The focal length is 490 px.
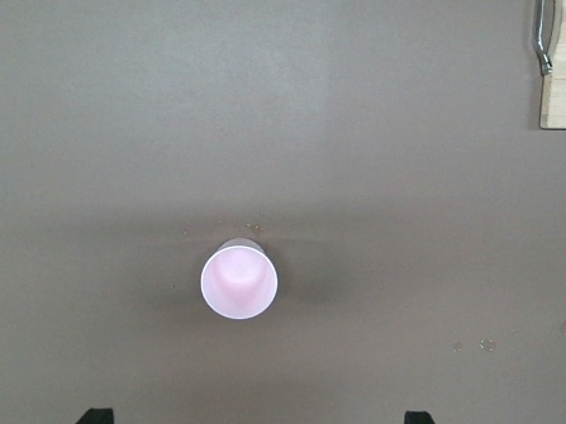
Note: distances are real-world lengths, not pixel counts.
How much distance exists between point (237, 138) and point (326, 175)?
107 millimetres

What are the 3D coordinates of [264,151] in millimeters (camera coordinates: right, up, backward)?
(-21, 67, -550)

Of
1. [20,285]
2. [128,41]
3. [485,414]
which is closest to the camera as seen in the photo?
[128,41]

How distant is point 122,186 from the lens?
0.545m

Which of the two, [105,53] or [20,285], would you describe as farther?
[20,285]

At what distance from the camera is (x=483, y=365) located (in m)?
0.618

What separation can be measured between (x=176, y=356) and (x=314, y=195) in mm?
253

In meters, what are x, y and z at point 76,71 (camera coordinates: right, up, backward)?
(-0.215, 0.146, -0.521)

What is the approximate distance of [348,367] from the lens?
604 millimetres

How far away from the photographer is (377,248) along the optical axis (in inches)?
22.83

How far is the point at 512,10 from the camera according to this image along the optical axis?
544 millimetres

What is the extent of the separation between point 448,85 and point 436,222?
0.513 feet

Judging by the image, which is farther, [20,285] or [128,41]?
[20,285]

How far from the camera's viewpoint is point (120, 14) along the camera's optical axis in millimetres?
515

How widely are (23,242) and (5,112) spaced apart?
0.141 metres

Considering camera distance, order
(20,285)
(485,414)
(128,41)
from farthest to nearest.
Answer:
(485,414)
(20,285)
(128,41)

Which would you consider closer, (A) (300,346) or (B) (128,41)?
(B) (128,41)

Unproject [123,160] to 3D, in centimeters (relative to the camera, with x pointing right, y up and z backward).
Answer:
(-17.3, 5.6, -54.0)

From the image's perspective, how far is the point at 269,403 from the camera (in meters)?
0.603

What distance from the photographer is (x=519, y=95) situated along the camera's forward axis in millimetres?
562

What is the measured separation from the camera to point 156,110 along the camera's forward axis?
53.4 centimetres

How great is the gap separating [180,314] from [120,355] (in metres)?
0.087

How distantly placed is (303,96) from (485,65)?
20.9 centimetres
